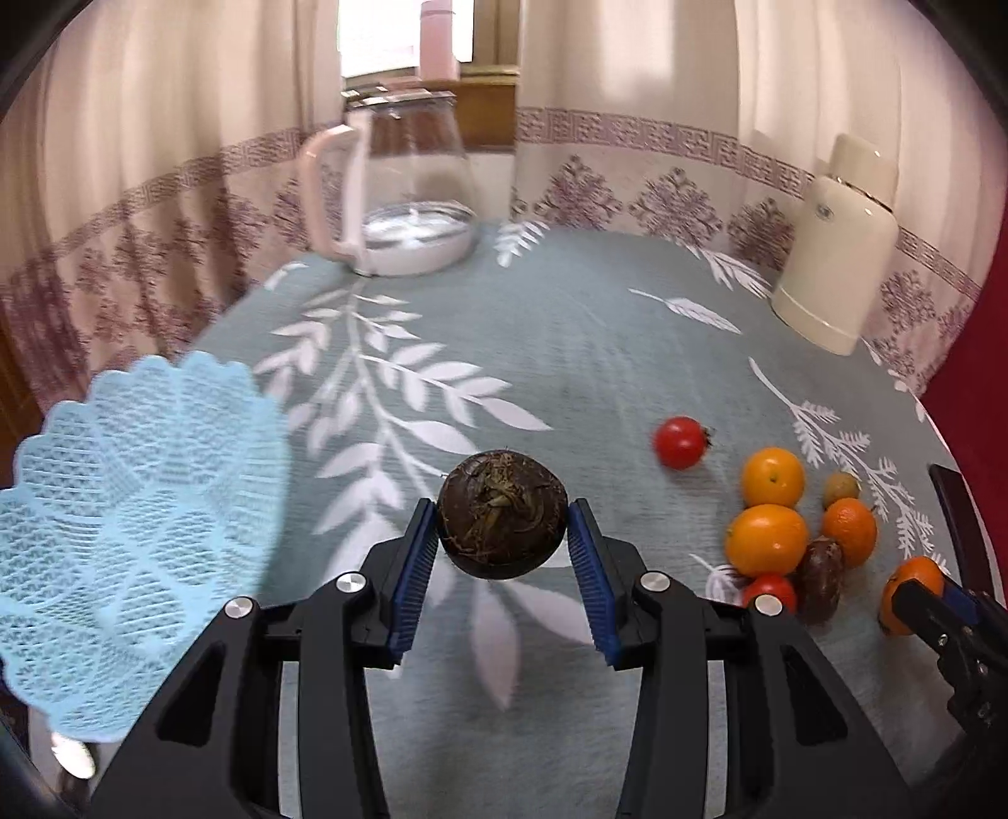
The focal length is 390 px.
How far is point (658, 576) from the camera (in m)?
0.08
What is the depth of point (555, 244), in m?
0.43
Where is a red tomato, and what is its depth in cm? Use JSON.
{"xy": [680, 439], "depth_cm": 18.9}
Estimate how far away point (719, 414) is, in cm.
23.0
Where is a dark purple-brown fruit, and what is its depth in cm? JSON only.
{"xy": [502, 507], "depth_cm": 10.8}
